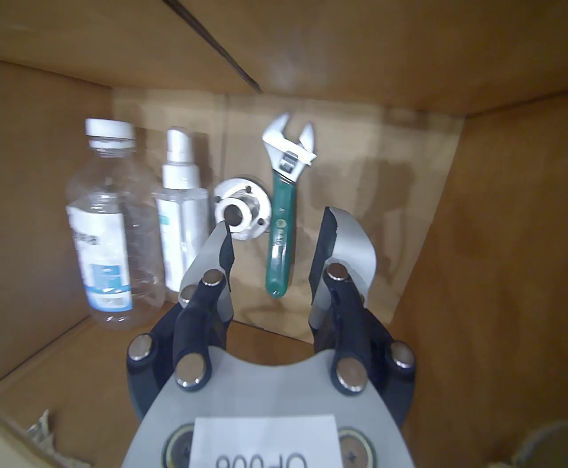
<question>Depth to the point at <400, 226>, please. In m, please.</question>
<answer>0.163</answer>
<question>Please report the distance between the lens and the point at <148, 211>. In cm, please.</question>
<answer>16.2</answer>
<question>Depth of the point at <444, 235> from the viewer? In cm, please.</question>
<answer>13.8</answer>
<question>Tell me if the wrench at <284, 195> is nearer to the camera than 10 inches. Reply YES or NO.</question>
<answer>YES.</answer>
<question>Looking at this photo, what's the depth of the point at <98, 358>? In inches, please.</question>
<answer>6.7</answer>
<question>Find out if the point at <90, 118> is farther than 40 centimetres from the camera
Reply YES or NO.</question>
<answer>NO.</answer>
